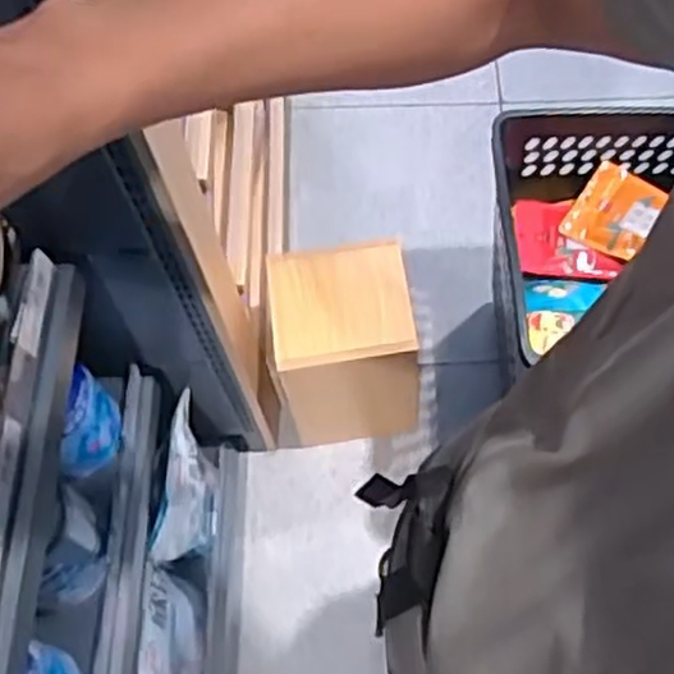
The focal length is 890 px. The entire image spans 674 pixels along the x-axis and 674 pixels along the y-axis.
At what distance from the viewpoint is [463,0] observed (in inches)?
15.65

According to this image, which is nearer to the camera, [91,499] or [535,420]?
[535,420]

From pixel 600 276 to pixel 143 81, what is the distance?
3.269 feet

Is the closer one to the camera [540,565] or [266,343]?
[540,565]

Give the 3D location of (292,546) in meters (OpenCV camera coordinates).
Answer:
(-0.067, 0.336, 1.482)

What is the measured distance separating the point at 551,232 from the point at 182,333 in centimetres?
55.4

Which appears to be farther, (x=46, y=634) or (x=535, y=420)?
(x=46, y=634)

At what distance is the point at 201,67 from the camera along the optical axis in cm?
36.2

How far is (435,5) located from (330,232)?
151.2 cm

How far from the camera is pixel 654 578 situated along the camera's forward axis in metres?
0.313

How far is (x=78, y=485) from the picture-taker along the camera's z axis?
1.058 metres

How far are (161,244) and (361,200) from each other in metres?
0.976

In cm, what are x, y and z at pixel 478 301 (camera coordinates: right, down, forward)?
(27.3, -7.0, 167.3)

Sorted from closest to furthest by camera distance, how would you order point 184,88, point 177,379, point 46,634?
point 184,88
point 46,634
point 177,379

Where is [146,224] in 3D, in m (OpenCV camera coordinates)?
(-0.190, -0.116, 0.928)

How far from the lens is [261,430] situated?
146.1cm

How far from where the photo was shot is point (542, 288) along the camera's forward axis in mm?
1260

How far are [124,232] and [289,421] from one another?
628 millimetres

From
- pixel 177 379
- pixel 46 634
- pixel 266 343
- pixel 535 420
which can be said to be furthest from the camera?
pixel 266 343

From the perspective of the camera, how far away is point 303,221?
1.870 meters

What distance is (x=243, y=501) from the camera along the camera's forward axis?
1.489 meters

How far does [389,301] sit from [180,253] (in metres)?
0.393

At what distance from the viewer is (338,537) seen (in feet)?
4.889
